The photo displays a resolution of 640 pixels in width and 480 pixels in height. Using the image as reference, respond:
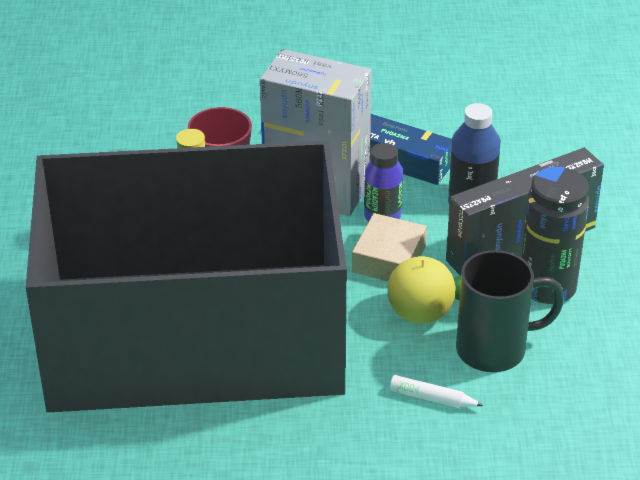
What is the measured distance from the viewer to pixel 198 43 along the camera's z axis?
2107 mm

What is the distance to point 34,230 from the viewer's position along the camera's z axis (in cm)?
156.3

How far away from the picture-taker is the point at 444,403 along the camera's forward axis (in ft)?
5.290

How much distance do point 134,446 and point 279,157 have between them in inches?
13.09

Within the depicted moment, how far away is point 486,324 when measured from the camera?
161.1 centimetres

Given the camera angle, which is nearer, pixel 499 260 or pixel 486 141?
pixel 499 260

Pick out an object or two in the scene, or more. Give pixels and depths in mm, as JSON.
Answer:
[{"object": "box", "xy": [321, 114], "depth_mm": 1761}, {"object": "mug", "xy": [499, 319], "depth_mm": 1604}]

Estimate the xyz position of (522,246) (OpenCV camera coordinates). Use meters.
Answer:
(0.215, 0.007, 1.715)

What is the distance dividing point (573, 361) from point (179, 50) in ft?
2.363

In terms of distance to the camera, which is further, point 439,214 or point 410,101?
point 410,101

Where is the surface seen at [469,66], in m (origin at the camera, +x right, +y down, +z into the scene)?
(0.191, -0.222, 2.066)

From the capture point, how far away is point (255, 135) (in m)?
1.957

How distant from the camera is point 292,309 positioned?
1547 mm

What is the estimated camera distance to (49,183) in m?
1.669

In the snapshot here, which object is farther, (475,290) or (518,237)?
(518,237)

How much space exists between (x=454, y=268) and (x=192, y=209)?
0.971 feet

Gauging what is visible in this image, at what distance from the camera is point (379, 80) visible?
2043mm

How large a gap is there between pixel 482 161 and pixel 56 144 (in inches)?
20.53
